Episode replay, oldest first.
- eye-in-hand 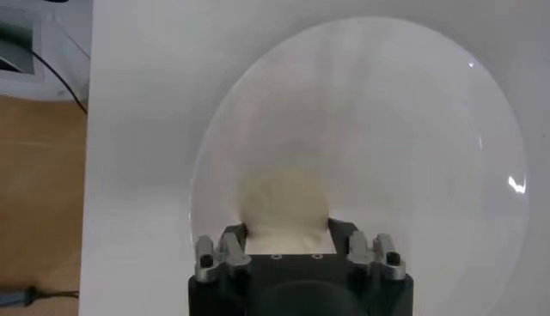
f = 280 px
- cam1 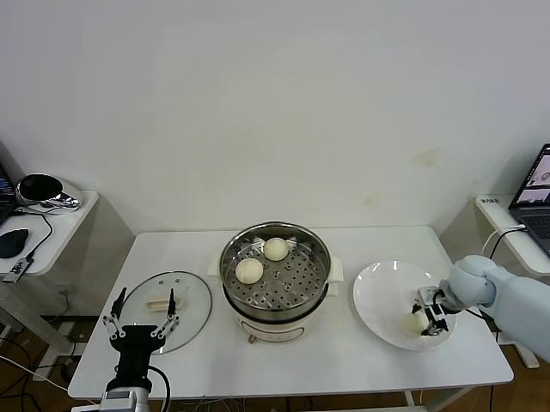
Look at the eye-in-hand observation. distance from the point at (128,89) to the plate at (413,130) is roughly 9.7 inches
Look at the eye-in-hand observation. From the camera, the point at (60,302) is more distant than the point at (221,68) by 29.1 inches.
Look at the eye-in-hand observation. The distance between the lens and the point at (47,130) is 36.2 inches.
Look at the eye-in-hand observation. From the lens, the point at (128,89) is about 8.7 inches away.
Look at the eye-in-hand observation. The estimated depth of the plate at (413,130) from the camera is 10.2 inches.
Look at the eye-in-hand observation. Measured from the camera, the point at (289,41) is 8.4 inches away.
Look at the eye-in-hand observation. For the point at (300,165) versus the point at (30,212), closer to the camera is the point at (300,165).
